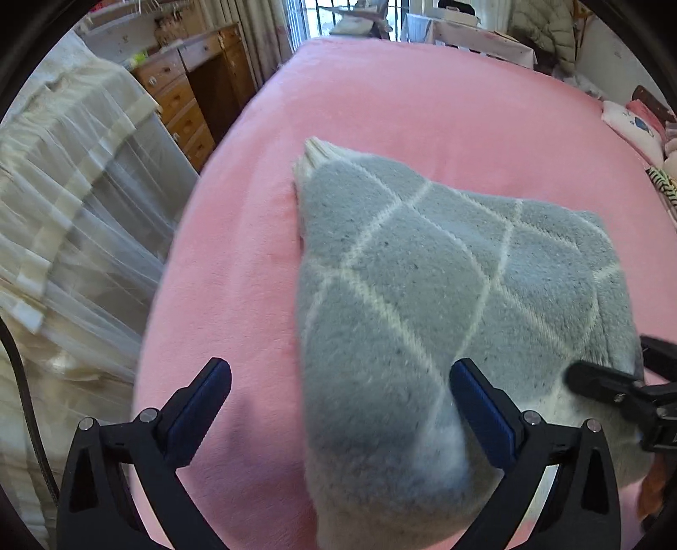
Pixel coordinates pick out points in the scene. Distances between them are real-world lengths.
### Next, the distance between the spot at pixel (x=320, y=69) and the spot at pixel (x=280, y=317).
approx. 61.8cm

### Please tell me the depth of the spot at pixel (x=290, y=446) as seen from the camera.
approx. 13.7cm

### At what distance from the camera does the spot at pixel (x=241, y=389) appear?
approx. 15.6cm

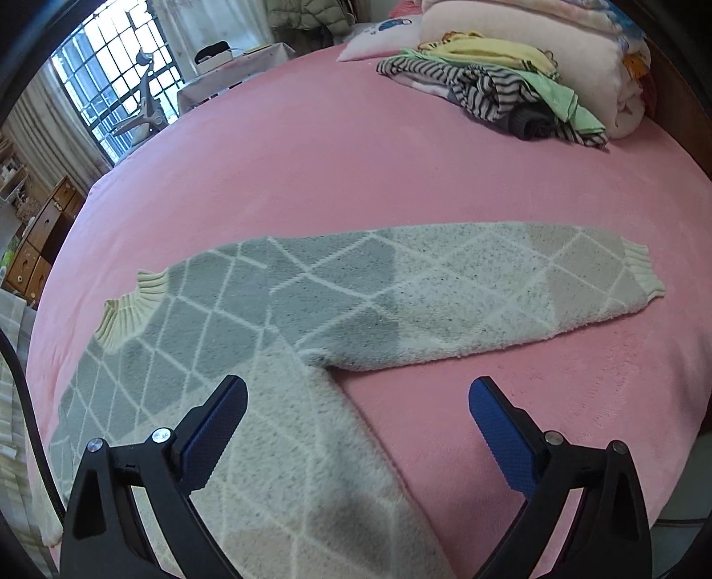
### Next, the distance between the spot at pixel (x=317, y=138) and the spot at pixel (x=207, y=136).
approx. 39.4cm

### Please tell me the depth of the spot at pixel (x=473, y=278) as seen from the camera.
approx. 22.3cm

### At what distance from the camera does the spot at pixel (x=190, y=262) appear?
approx. 29.0cm

